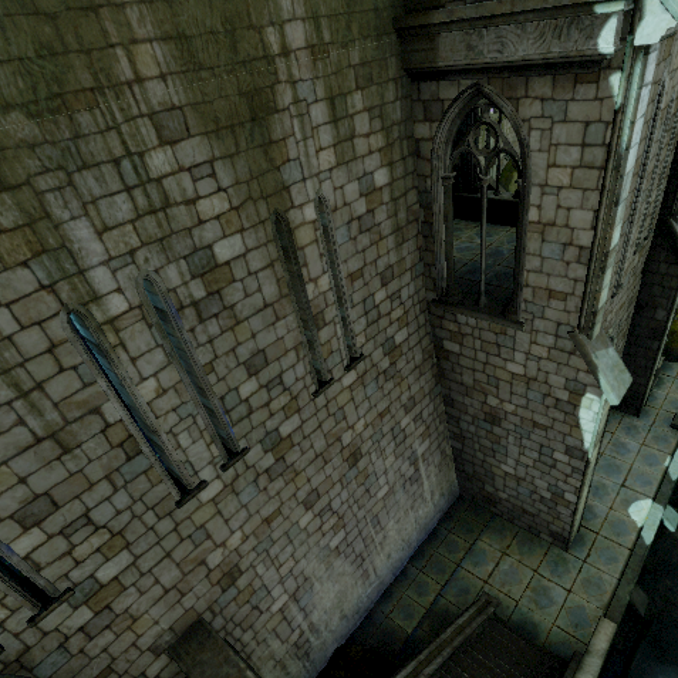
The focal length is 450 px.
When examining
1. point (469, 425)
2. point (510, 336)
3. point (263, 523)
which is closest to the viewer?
point (263, 523)

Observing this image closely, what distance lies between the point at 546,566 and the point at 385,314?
28.9ft

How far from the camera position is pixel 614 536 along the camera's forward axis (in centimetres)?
1236

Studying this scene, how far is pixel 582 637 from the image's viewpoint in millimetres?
10390

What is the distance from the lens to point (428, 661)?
9.02m

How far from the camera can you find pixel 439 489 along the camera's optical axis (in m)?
13.6

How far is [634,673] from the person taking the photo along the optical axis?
14.4 meters

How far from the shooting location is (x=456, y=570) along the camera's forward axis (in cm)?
1255

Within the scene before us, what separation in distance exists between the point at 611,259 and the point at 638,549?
30.0ft

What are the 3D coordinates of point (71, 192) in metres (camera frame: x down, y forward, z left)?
(-1.57, 5.46, 2.91)

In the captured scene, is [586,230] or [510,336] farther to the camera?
[510,336]

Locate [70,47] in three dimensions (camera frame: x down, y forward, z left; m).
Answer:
(-2.90, 5.17, 2.68)

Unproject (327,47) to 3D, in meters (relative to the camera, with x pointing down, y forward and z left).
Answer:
(-4.35, 7.39, 0.13)

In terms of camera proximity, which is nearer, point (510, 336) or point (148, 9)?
point (148, 9)

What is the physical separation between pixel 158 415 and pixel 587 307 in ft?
25.8

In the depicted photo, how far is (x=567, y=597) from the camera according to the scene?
11245 mm

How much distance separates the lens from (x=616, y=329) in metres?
13.1

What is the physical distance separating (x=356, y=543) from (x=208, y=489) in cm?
492

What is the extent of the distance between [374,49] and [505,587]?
13.0 m

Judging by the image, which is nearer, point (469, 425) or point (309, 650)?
point (309, 650)

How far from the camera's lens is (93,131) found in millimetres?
5473

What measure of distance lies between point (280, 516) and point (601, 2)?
9.72 m

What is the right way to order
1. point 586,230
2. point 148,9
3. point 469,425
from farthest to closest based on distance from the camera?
point 469,425 → point 586,230 → point 148,9
